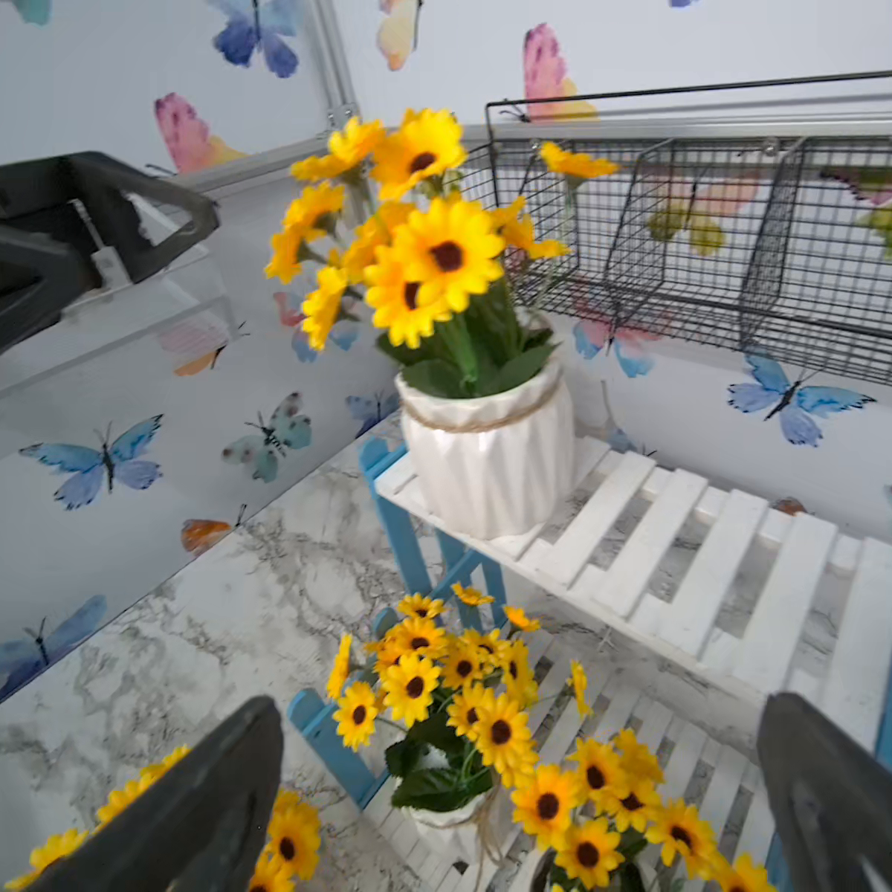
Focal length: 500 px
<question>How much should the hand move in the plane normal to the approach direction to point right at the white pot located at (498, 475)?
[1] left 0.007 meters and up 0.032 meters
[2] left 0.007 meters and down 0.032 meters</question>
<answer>2</answer>
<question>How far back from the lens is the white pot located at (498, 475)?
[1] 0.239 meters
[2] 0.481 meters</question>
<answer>1</answer>
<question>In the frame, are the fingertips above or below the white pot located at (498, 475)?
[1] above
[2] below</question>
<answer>2</answer>
